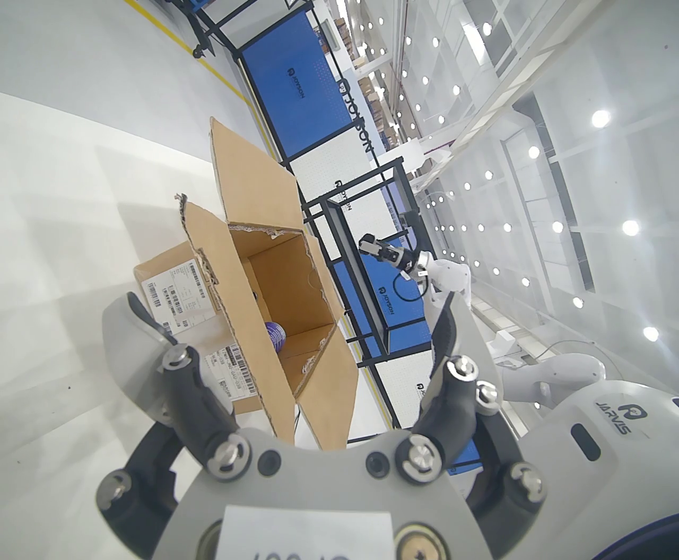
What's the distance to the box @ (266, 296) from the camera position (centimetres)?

63

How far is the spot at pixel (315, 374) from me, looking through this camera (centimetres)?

38

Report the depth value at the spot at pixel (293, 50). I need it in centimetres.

292

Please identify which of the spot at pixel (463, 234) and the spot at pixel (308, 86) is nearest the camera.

spot at pixel (308, 86)

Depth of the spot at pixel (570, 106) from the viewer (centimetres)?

334

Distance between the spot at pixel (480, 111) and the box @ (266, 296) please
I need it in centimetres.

522

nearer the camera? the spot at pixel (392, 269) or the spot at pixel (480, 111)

spot at pixel (392, 269)

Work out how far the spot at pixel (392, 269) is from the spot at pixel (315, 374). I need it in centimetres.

298

